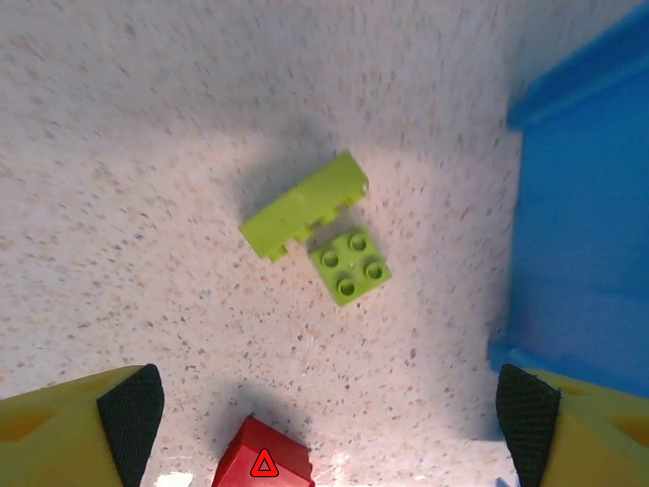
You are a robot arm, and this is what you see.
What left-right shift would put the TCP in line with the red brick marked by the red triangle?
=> 3.0 centimetres left
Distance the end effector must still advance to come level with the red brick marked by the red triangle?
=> About 4.8 centimetres
